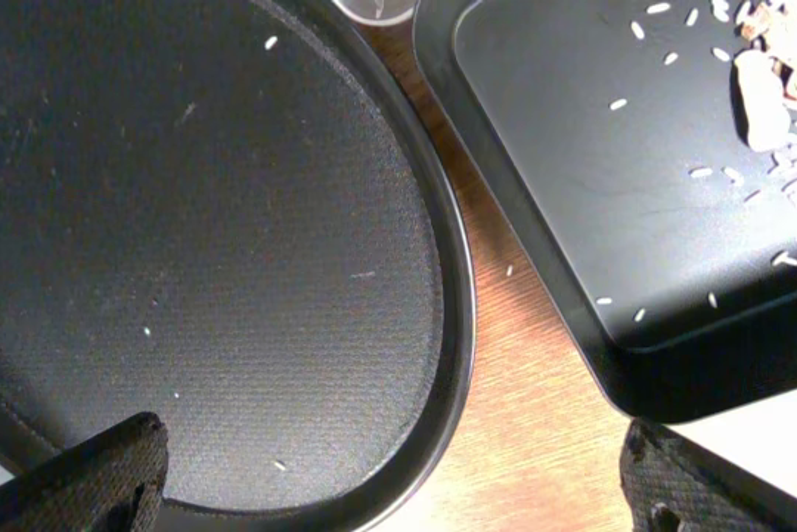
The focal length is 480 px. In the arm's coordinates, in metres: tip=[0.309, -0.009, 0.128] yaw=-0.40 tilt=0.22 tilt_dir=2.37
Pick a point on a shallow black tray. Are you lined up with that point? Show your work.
Shallow black tray: pixel (588, 222)
Going straight down, the gripper lands at: (450, 255)
Offset right in the picture ≈ 0.056 m
Offset up in the picture ≈ 0.013 m
Picture right, in the arm's axes = (cos(yaw), sin(yaw)) = (cos(-0.40), sin(-0.40)) = (0.921, -0.389)
Picture up, in the arm's axes = (-sin(yaw), cos(yaw)) = (0.389, 0.921)
Move = offset right · picture right + offset up · picture up = 0.056 · (0.921, -0.389) + 0.013 · (0.389, 0.921) = (0.057, -0.010) m
Target = tip + move = (0.309, -0.009) + (0.057, -0.010) = (0.366, -0.019) m
Length of the move = √(0.057² + (-0.010)²) = 0.058 m
Lined up (within 0.02 m)? 0.058 ≥ 0.02, so no
